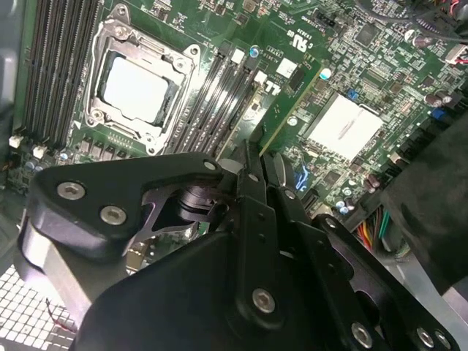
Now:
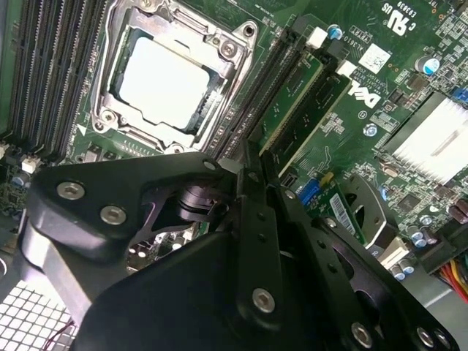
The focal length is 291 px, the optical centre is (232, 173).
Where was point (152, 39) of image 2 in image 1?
[125, 58]
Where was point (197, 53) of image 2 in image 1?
[157, 67]
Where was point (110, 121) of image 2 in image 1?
[98, 117]
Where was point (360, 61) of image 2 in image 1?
[277, 70]
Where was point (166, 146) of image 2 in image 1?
[141, 136]
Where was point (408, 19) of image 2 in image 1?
[306, 40]
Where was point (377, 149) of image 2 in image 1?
[300, 135]
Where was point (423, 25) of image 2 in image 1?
[318, 44]
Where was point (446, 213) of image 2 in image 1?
[362, 186]
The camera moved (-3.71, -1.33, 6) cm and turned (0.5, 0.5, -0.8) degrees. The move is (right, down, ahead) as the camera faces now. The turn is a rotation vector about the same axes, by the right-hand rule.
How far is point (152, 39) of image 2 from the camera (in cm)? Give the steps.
Match in image 1: (125, 58)
Lens distortion: small
Without the rotation = (125, 58) rotated by (-0.5, -0.5, 0.8) degrees = (124, 59)
Shift in x = 124 - 152 = -28 px
Pixels from centre = 124 - 232 = -108 px
Depth = (focal length * move right - pixels from centre * move ahead) / shift = (291 * (-3.71) - (-108) * 6) / (-28) = (-1079.61 - (-648)) / (-28) = -431.61 / (-28) = 15.4 cm
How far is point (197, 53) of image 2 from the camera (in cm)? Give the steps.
Match in image 1: (157, 67)
Lens distortion: small
Without the rotation = (157, 67) rotated by (-0.5, -0.5, 0.8) degrees = (156, 69)
Shift in x = 156 - 197 = -41 px
Pixels from centre = 156 - 232 = -76 px
Depth = (focal length * move right - pixels from centre * move ahead) / shift = (291 * (-3.71) - (-76) * 6) / (-41) = (-1079.61 - (-456)) / (-41) = -623.61 / (-41) = 15.2 cm
